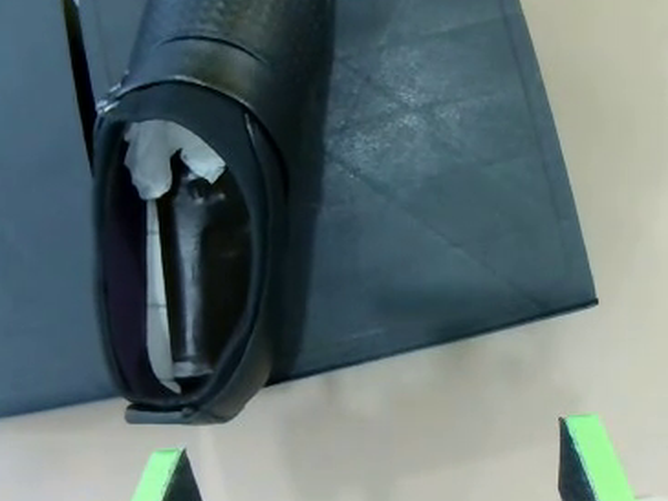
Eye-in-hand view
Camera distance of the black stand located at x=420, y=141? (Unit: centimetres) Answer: I'd estimate 30.1 centimeters.
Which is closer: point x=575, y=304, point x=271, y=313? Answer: The closer one is point x=271, y=313.
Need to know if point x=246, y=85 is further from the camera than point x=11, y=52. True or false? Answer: False.
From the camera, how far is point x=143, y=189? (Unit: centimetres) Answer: About 27.6 centimeters from the camera.
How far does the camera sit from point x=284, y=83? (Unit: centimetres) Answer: Around 24.1 centimeters.
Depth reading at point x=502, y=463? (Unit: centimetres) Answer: I'd estimate 34.5 centimeters.
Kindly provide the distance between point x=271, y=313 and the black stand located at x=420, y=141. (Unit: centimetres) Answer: Roughly 11.0 centimeters in a straight line.
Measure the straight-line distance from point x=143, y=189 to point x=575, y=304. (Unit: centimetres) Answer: Approximately 20.1 centimeters.
